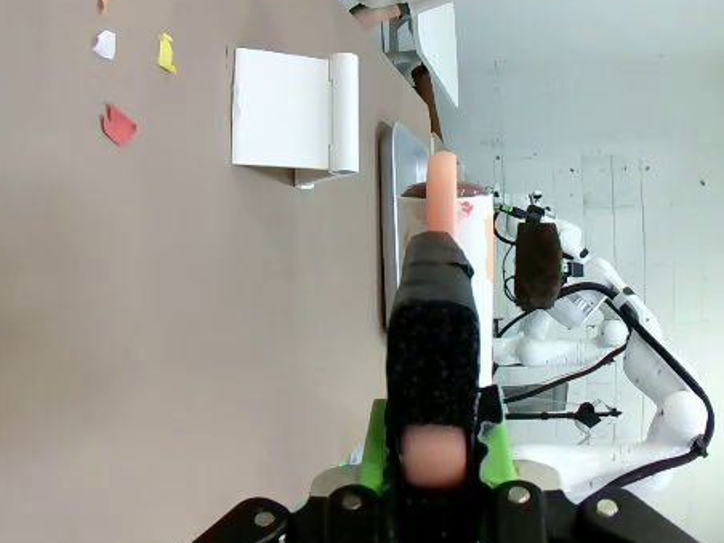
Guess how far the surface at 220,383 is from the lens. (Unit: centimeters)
Approximately 44.8 cm.
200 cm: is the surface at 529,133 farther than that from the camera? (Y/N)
Y
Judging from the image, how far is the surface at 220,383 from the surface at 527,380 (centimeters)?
roughly 205.9 cm
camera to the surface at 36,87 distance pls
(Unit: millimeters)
It's about 266 mm away.
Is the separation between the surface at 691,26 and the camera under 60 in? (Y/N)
N
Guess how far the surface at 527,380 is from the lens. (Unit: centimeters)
231.2 cm.
